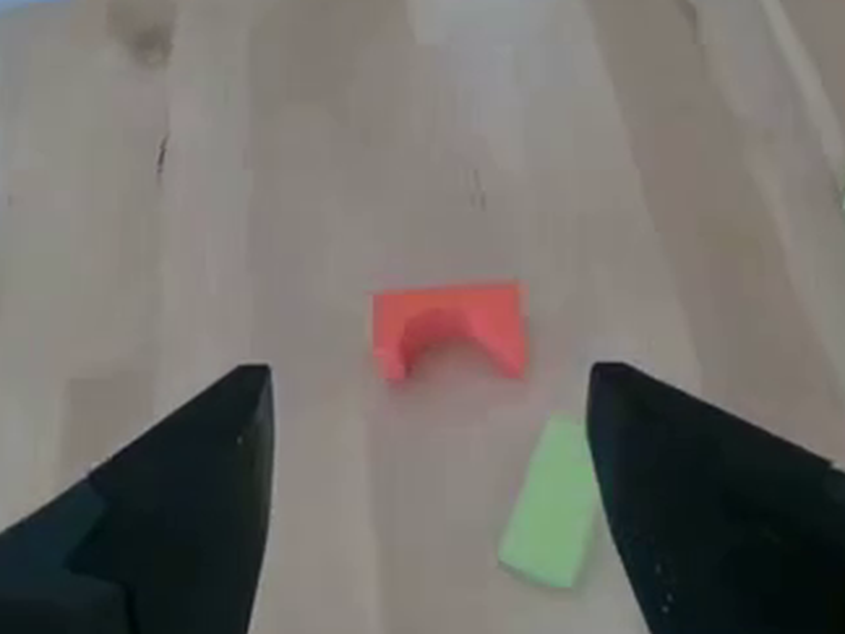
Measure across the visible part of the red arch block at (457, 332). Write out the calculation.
Real size ≈ 6.2 cm
Opposite edges: (373, 336), (524, 329)
Apparent size = √((524 - 373)² + (336 - 329)²) = 151 px
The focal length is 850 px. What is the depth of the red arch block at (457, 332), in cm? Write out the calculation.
Distance = focal length · real size / apparent size = 850 · 6.2 / 151 = 34.9 cm
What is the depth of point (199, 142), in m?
0.465
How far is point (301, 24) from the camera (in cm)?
49.4
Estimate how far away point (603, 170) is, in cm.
40.5
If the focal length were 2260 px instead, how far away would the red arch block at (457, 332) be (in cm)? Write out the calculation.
Distance = focal length · real size / apparent size = 2260 · 6.2 / 151 = 92.8 cm
